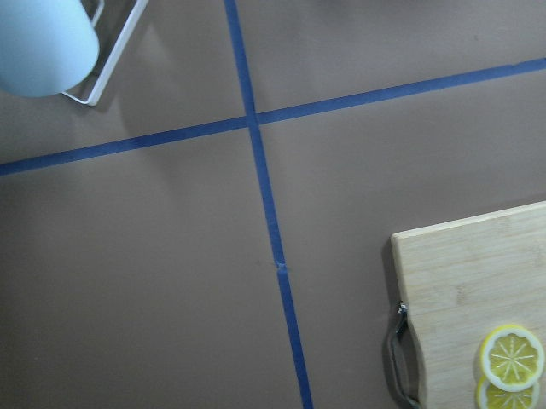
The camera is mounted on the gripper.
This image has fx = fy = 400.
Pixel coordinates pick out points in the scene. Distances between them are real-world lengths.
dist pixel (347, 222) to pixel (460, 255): 10.1 centimeters
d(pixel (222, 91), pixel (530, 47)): 27.5 centimeters
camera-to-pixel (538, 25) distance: 34.7 centimeters
